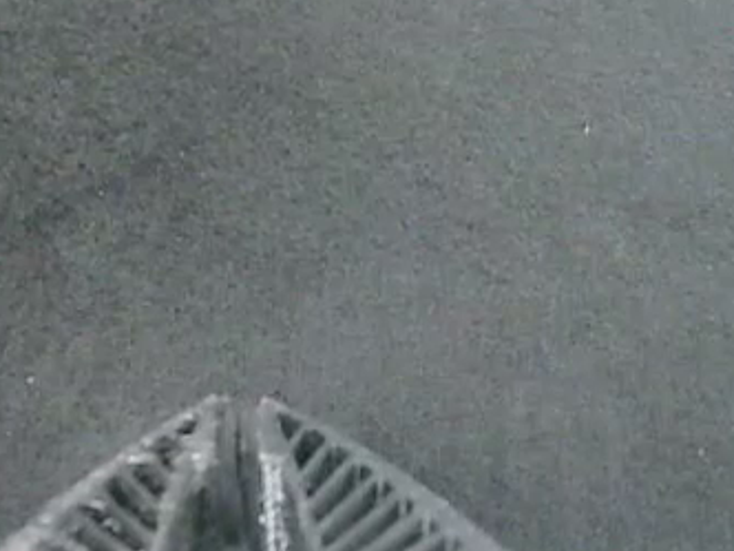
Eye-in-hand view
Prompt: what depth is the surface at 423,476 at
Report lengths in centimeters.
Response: ~18.0 centimeters.

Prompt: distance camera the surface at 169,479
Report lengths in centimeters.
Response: ~11.4 centimeters.

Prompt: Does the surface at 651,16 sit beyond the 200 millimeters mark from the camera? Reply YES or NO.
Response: YES.

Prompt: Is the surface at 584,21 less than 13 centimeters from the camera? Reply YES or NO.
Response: NO.

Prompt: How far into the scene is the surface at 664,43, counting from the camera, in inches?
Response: ~9.7 inches.

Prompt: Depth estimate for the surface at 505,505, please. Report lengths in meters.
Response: ~0.183 meters.

